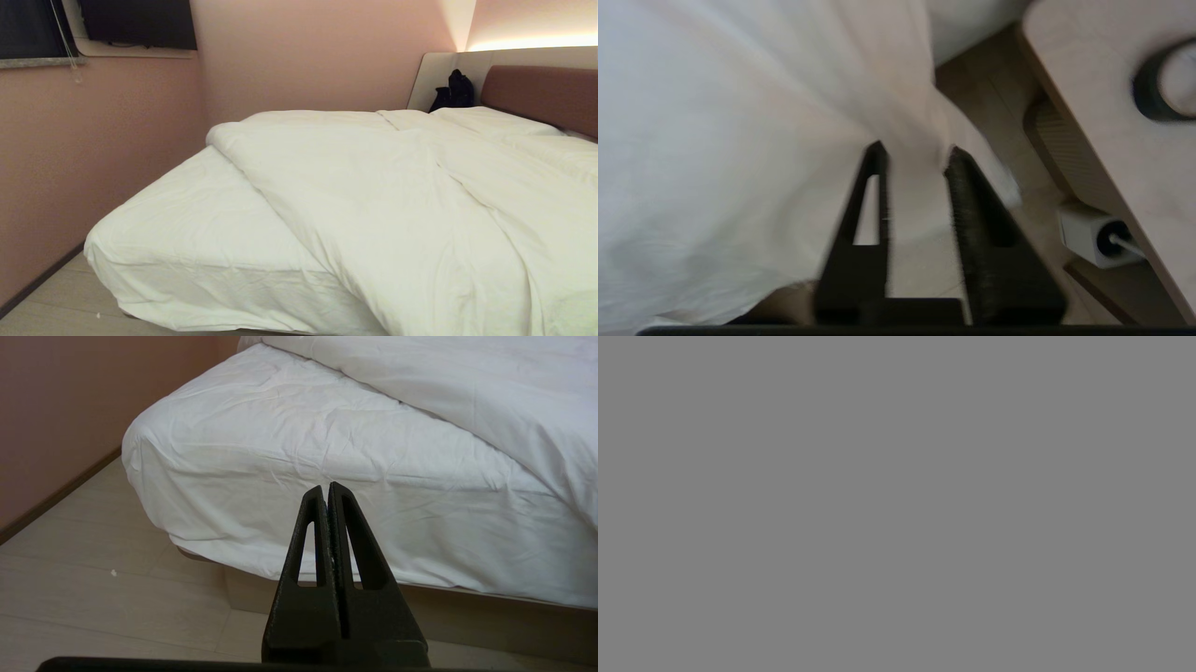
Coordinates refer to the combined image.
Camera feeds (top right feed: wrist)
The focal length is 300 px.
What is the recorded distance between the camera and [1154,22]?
0.230m

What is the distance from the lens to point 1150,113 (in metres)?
0.238

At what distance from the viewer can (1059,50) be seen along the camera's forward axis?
0.773ft

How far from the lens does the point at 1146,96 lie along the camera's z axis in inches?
9.11

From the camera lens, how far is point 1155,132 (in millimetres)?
248

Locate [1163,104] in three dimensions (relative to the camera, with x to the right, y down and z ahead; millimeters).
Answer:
(202, -50, 227)

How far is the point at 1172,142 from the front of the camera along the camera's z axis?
24.8cm

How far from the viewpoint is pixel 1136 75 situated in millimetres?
239

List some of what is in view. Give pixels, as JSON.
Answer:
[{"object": "white plug", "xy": [1088, 233]}]

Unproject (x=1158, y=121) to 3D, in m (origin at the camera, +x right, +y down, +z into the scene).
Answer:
(0.210, -0.039, 0.241)

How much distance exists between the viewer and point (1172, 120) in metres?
0.235
